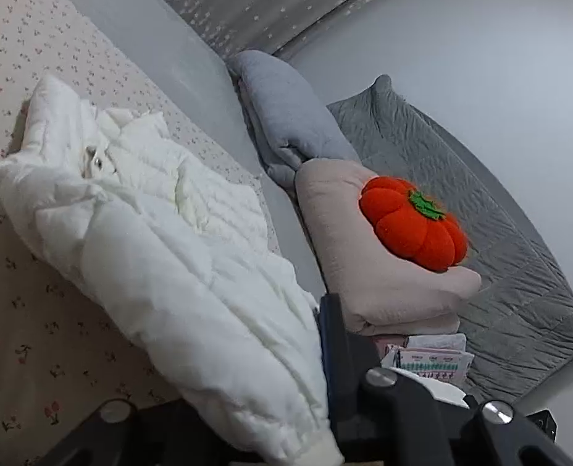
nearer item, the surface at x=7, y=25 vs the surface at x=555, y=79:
surface at x=7, y=25
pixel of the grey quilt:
x=476, y=221
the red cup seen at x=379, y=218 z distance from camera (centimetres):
Not in view
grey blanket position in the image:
x=284, y=110
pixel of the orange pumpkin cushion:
x=414, y=224
